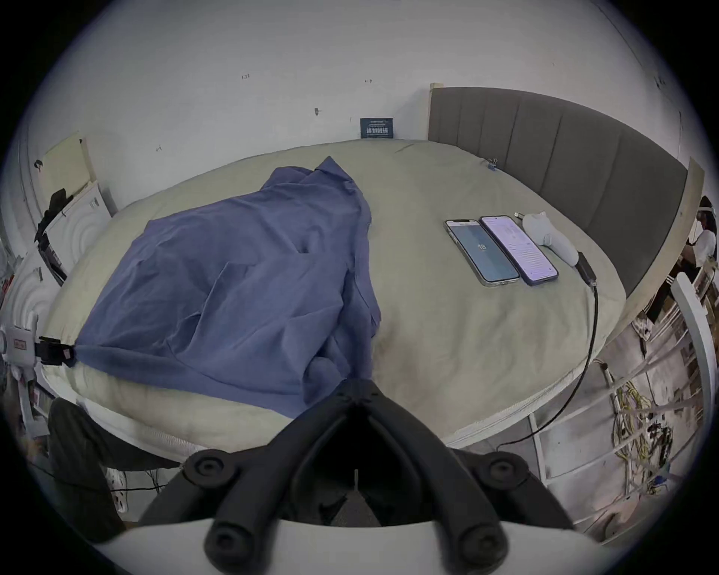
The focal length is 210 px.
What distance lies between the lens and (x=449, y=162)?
523mm

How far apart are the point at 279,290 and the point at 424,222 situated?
9.91 inches

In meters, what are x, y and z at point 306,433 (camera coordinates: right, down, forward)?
(-0.018, 0.051, 0.062)

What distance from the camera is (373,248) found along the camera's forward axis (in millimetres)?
290

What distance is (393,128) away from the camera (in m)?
0.931

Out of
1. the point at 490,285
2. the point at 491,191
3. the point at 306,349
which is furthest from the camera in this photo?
the point at 491,191

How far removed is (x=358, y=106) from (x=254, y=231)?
99.3 cm

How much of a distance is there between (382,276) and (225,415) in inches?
8.97

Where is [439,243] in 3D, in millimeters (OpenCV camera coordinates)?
(117, -65, 296)

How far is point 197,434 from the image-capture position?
131mm

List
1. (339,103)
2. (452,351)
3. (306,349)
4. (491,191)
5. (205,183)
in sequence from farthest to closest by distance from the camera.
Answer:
(339,103) > (205,183) > (491,191) > (452,351) > (306,349)

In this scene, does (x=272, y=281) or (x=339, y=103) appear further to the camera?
(x=339, y=103)

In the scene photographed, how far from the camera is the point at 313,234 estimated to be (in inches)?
11.97

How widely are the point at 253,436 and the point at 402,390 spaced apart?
136 millimetres

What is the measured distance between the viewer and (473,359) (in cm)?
17.9

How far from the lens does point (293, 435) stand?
0.197ft

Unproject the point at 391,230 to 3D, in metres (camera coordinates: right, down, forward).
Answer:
(0.048, -0.088, 0.317)

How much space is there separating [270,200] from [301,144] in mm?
800

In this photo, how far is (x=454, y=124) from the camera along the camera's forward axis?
25.39 inches

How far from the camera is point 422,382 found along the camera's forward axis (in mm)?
170

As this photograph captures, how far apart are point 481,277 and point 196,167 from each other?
4.634 feet

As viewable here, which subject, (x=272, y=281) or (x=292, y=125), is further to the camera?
(x=292, y=125)
